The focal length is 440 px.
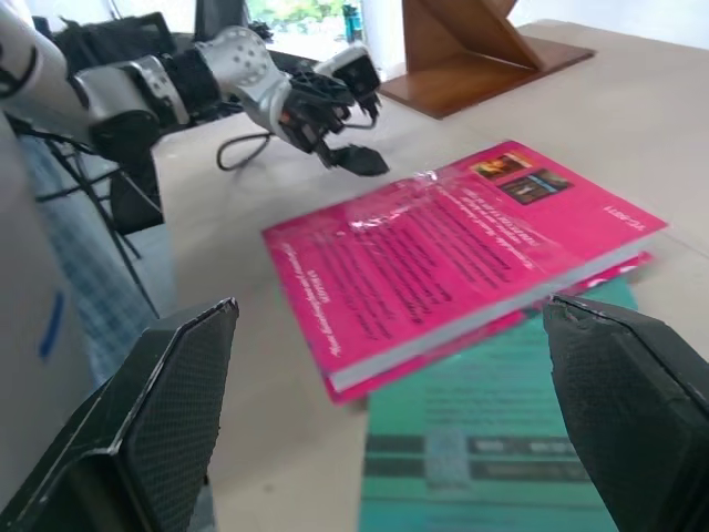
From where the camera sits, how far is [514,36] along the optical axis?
1.891 feet

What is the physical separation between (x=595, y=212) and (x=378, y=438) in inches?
9.16

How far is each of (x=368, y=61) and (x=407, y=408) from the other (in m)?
0.37

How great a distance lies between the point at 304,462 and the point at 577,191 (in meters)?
0.29

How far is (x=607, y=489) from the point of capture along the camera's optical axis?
75 millimetres

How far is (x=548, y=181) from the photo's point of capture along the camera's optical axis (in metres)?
0.37

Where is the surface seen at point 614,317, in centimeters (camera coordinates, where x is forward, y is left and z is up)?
(7.7, -4.7, -0.9)

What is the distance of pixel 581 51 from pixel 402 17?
261mm

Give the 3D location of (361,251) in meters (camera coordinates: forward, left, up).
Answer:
(0.337, -0.010, 0.011)

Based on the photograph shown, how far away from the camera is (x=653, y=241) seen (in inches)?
11.98

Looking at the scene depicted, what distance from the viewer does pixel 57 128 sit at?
0.37m

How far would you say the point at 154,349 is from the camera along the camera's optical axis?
0.07m

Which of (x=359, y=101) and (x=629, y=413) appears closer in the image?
(x=629, y=413)

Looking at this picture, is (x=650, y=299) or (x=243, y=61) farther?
(x=243, y=61)

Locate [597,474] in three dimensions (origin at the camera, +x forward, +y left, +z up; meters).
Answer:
(0.077, -0.045, -0.038)

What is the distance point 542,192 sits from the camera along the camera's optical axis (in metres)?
0.35

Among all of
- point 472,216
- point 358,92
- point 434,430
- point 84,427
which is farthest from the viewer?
point 358,92

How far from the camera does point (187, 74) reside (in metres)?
0.42

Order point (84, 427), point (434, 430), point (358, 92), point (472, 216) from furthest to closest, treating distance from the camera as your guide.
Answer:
point (358, 92)
point (472, 216)
point (434, 430)
point (84, 427)

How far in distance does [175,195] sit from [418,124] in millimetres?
307

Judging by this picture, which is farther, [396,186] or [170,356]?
[396,186]

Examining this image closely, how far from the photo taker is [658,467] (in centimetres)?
6.3

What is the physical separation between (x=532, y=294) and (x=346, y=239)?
14.5 centimetres
